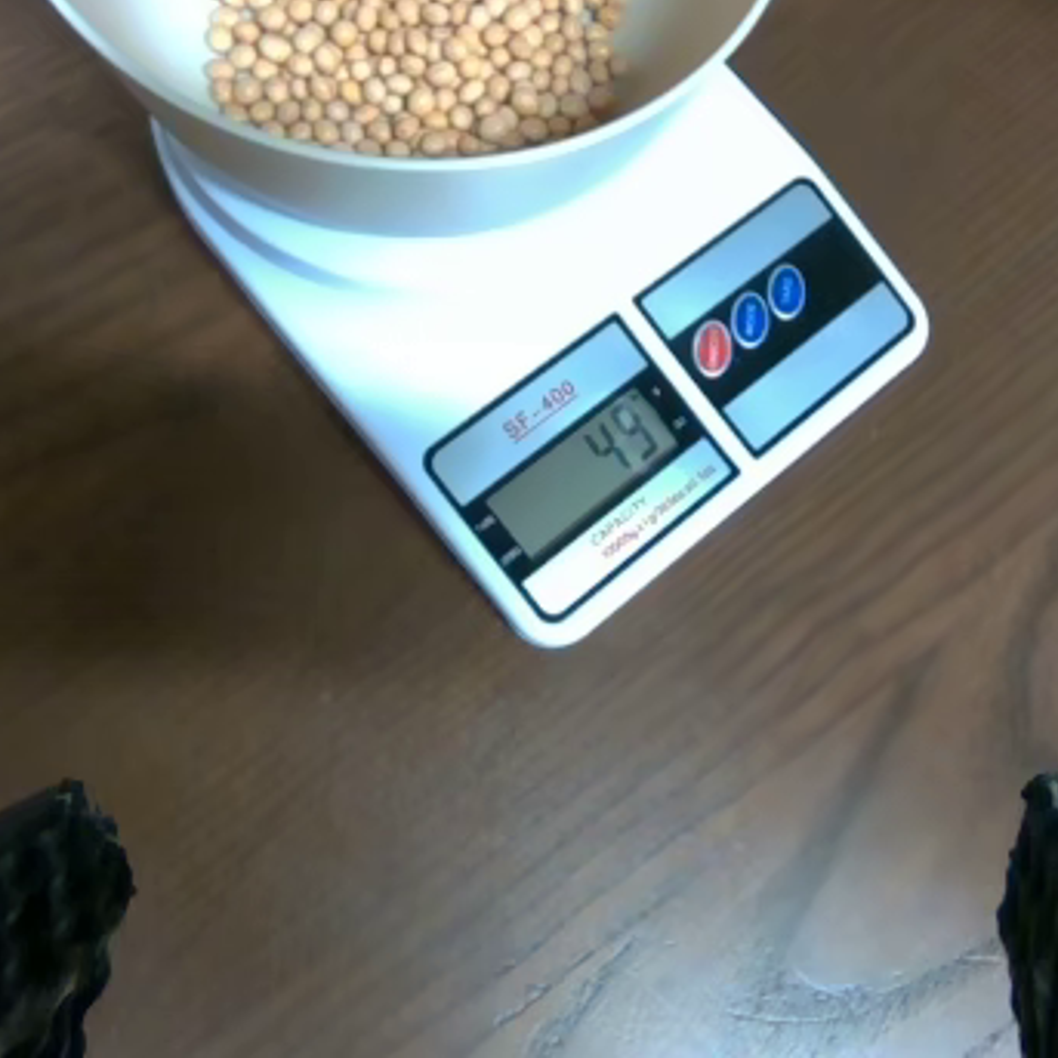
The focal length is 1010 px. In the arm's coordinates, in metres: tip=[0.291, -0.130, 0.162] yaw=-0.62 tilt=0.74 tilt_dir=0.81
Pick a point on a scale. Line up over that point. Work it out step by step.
Scale: pixel (587, 365)
Spot straight below the gripper: (486, 814)
Error right in the picture ~ 0.023 m
Error up in the picture ~ 0.116 m
Picture right, in the arm's axes = (cos(yaw), sin(yaw)) = (cos(-0.62), sin(-0.62)) = (0.814, -0.581)
Picture up, in the arm's axes = (-sin(yaw), cos(yaw)) = (0.581, 0.814)
Move = error right * picture right + error up * picture up = 0.023 * (0.814, -0.581) + 0.116 * (0.581, 0.814) = (0.086, 0.081) m
Goal = tip + move = (0.291, -0.130) + (0.086, 0.081) = (0.377, -0.049) m
Distance to move = sqrt(0.086**2 + 0.081**2) = 0.118 m
Lined up to begin with (within 0.02 m)? 0.118 >= 0.02, so no
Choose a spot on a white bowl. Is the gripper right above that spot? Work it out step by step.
White bowl: pixel (294, 168)
Spot straight below the gripper: (486, 814)
Error right in the picture ~ -0.044 m
Error up in the picture ~ 0.121 m
Picture right, in the arm's axes = (cos(yaw), sin(yaw)) = (cos(-0.62), sin(-0.62)) = (0.814, -0.581)
Picture up, in the arm's axes = (-sin(yaw), cos(yaw)) = (0.581, 0.814)
Move = error right * picture right + error up * picture up = -0.044 * (0.814, -0.581) + 0.121 * (0.581, 0.814) = (0.034, 0.124) m
Goal = tip + move = (0.291, -0.130) + (0.034, 0.124) = (0.325, -0.006) m
Distance to move = sqrt(0.034**2 + 0.124**2) = 0.129 m
Lined up (within 0.02 m)? 0.129 >= 0.02, so no
